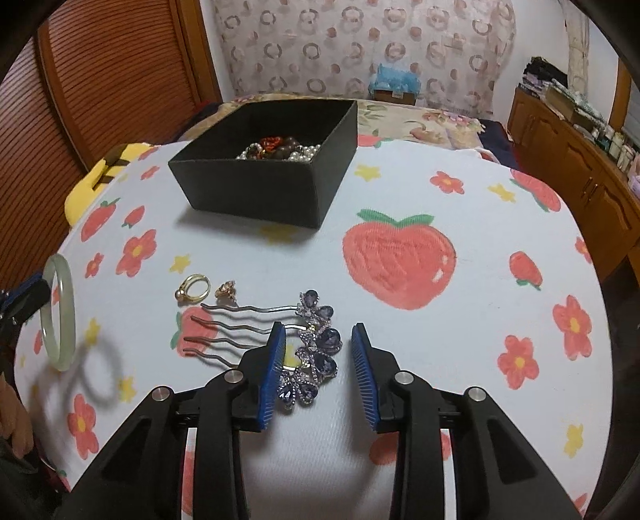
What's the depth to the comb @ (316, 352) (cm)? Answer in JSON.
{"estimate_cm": 12.5}
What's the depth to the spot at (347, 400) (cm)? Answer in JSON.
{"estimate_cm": 11.2}
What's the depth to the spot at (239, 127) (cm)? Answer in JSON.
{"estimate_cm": 22.5}
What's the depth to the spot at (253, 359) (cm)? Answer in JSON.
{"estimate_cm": 8.9}
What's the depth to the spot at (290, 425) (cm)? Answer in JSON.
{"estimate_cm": 10.7}
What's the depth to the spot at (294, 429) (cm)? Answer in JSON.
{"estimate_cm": 10.5}
